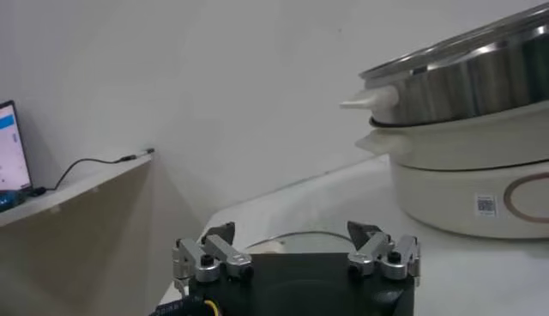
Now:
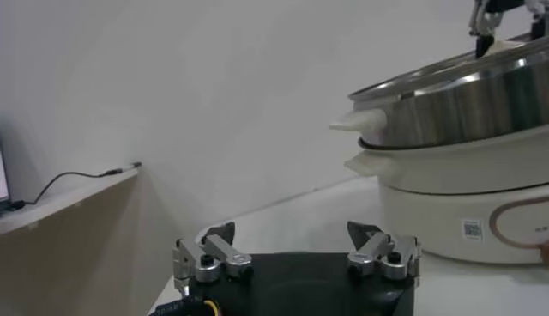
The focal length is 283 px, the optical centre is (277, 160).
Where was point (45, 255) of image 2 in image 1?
[66, 239]
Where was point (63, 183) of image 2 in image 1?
[80, 169]
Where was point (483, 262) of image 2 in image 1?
[496, 237]
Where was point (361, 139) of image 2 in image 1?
[372, 118]
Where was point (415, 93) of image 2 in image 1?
[428, 67]
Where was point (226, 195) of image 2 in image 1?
[238, 179]
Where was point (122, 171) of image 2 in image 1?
[135, 157]
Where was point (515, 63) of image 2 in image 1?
[535, 31]
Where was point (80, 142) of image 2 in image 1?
[94, 129]
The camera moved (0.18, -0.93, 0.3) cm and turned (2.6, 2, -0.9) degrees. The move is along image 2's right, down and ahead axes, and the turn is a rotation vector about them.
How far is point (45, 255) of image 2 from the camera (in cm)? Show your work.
In image 1: (66, 239)
Lens distortion: small
With the camera's turn undone = (66, 239) rotated by (-2.6, -2, 0.9) degrees = (46, 252)
Shift in y = 252 - 255 = -3 px, too small to triangulate
Depth by eye ~ 80.7 cm
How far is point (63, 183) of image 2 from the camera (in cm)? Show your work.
In image 1: (80, 169)
Lens distortion: small
With the camera's turn undone = (80, 169) rotated by (-2.6, -2, 0.9) degrees = (64, 179)
Shift in y = 179 - 183 = -4 px, too small to triangulate
Depth by eye ~ 75.2 cm
